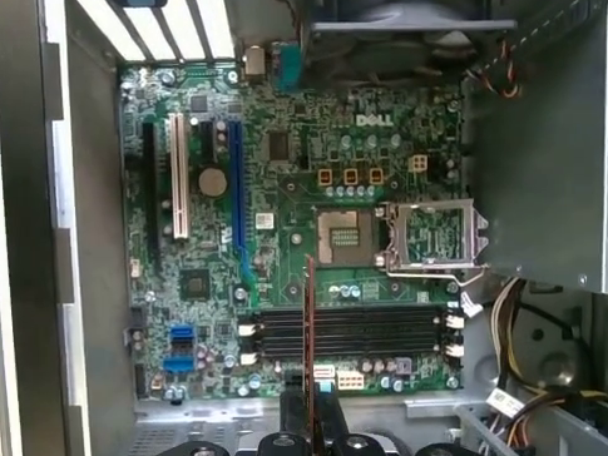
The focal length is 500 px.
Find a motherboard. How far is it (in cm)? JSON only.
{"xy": [255, 178], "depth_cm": 35.7}
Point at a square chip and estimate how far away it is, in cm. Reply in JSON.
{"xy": [193, 279], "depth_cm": 36.1}
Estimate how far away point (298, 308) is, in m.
0.361
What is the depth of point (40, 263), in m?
0.205
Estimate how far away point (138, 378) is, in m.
0.365
